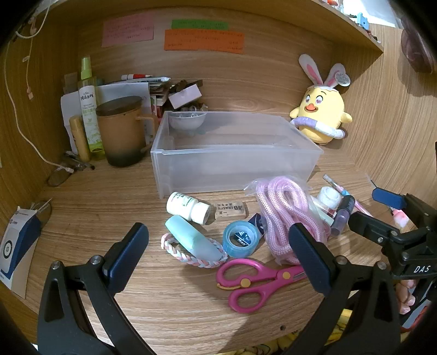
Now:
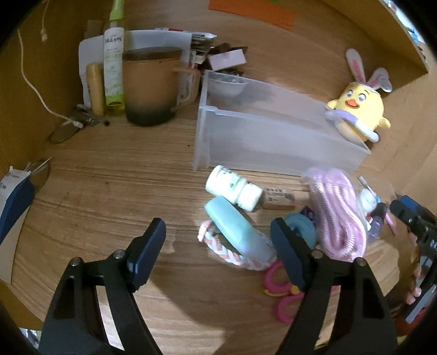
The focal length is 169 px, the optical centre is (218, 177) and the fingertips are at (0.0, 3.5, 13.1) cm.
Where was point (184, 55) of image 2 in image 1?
[146, 101]
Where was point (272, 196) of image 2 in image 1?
[222, 209]
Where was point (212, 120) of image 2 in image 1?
[164, 159]
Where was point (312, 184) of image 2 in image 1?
[255, 194]
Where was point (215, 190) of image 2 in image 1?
[172, 211]
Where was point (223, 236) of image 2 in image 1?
[181, 245]
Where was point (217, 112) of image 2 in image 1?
[165, 152]
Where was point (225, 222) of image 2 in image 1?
[180, 234]
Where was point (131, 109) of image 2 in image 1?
[110, 154]
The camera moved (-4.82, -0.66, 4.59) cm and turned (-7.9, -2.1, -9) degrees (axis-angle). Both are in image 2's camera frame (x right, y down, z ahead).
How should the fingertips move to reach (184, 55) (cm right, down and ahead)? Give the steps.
Same point in image 1: (146, 101)
Lens distortion: too large to triangulate
Depth by eye: about 22.5 cm
Right of the camera: about -5.7 cm
Down from the camera: about -20.6 cm
Offset = (right, down, depth) - fingertips = (-5.7, -20.6, 22.5) - (0.0, 3.5, 13.1) = (-5.7, -24.1, 9.4) cm
Between the fingers? no
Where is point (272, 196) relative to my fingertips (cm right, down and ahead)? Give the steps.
Same point in image 1: (222, 209)
Lens distortion: small
Corrected for the turn = (222, 209) rotated by (7.9, 2.1, 9) degrees = (225, 186)
Parallax in x = 225 - 272 = -47 px
Pixels from centre = 225 - 218 = 7 px
Depth = (focal length * move right - pixels from centre * move ahead) / parallax = (169 * (-4.82) - 7 * 4.59) / (-47) = (-814.58 - 32.13) / (-47) = -846.71 / (-47) = 18.0 cm
Right of the camera: about 6.0 cm
Down from the camera: about 2.1 cm
Offset = (right, down, depth) - fingertips = (6.0, 2.1, 18.0) - (0.0, 3.5, 13.1) = (6.0, -1.4, 4.9) cm
Between the fingers? no
